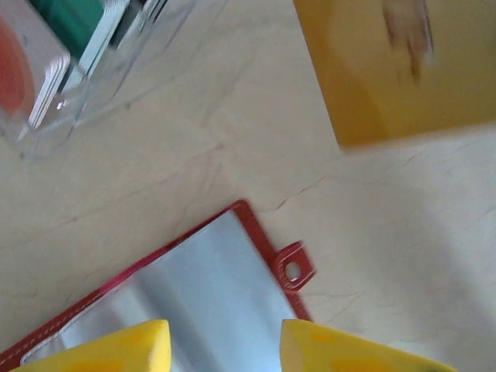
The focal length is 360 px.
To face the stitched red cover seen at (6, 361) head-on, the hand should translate 3.8 inches left and 2.3 inches down.
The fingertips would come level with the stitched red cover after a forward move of 1.7 inches.
